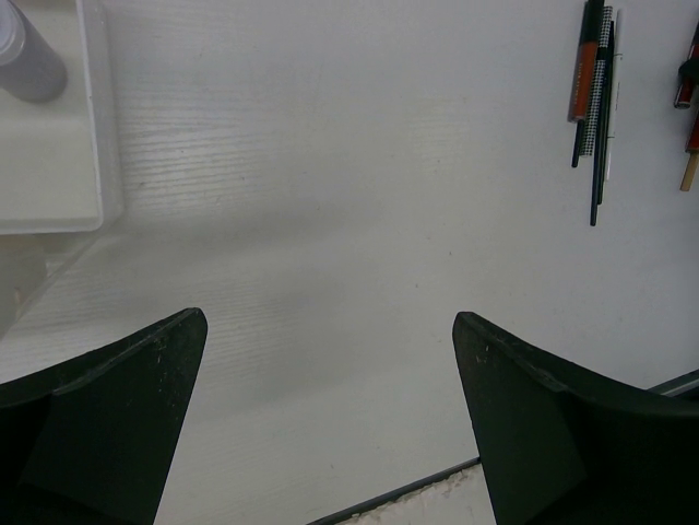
Along the camera's viewing axis, the grey bottle at (x=24, y=61) is 170 millimeters out.
The distance from the grey bottle at (x=24, y=61) to pixel (x=181, y=181) is 100 millimeters.
Pixel (x=31, y=81) lies at roughly 190 millimeters from the camera.
In this image, the depth of pixel (x=224, y=200) is roughly 272 millimeters.
Weighing pixel (x=321, y=340) against pixel (x=253, y=47) for camera distance, the nearer is pixel (x=253, y=47).
From the camera's viewpoint, the farther of pixel (x=618, y=327) and pixel (x=181, y=181) is pixel (x=618, y=327).
